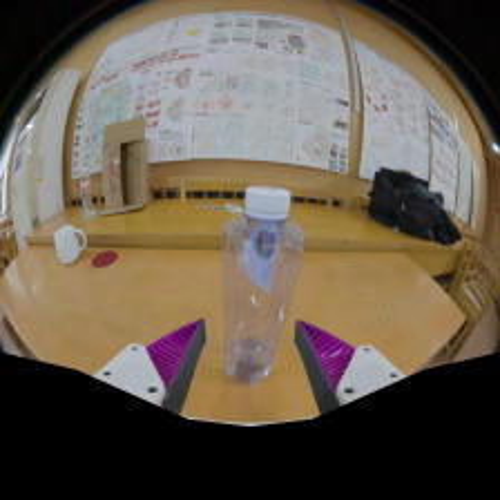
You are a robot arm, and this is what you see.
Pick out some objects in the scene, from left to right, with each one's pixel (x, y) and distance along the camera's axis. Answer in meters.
1. red round coaster: [103, 260], 0.433 m
2. cardboard box: [126, 164], 0.682 m
3. clear plastic bottle: [262, 248], 0.126 m

